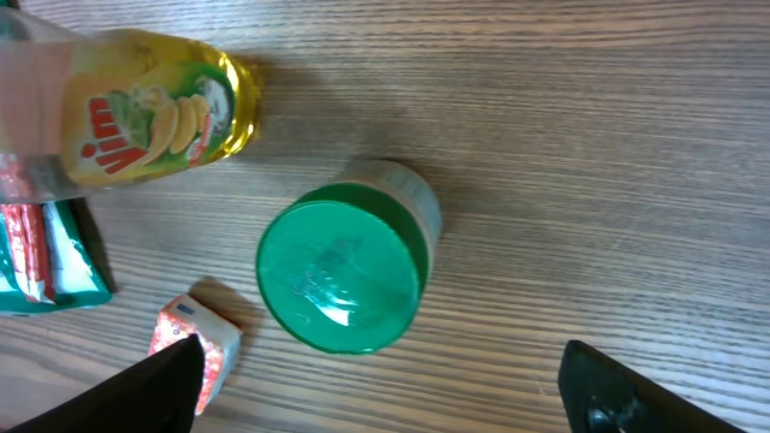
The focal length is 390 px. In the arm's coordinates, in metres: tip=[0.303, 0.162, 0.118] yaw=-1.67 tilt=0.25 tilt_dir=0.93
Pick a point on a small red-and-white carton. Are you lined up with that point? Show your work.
Small red-and-white carton: at (185, 318)
Where the gripper would land: (409, 276)
Error right in the picture ≈ -0.158 m
Error up in the picture ≈ -0.080 m
Picture right, in the arm's axes = (cos(yaw), sin(yaw)) = (cos(-1.67), sin(-1.67)) = (-0.099, -0.995)
Picture up, in the arm's axes = (-sin(yaw), cos(yaw)) = (0.995, -0.099)
Move = error right × picture right + error up × picture up = -0.158 × (-0.099, -0.995) + (-0.080) × (0.995, -0.099) = (-0.064, 0.165) m
Goal = tip + move = (0.303, 0.162) + (-0.064, 0.165) = (0.239, 0.327) m
Distance to move = √((-0.064)² + 0.165²) = 0.177 m
Lined up (within 0.02 m)? 0.177 ≥ 0.02, so no
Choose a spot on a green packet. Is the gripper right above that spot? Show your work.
Green packet: at (81, 290)
Where the gripper would land: (409, 276)
Error right in the picture ≈ -0.261 m
Error up in the picture ≈ -0.080 m
Picture right, in the arm's axes = (cos(yaw), sin(yaw)) = (cos(-1.67), sin(-1.67)) = (-0.099, -0.995)
Picture up, in the arm's axes = (-sin(yaw), cos(yaw)) = (0.995, -0.099)
Move = error right × picture right + error up × picture up = -0.261 × (-0.099, -0.995) + (-0.080) × (0.995, -0.099) = (-0.054, 0.268) m
Goal = tip + move = (0.303, 0.162) + (-0.054, 0.268) = (0.249, 0.430) m
Distance to move = √((-0.054)² + 0.268²) = 0.273 m
Lined up (within 0.02 m)? 0.273 ≥ 0.02, so no
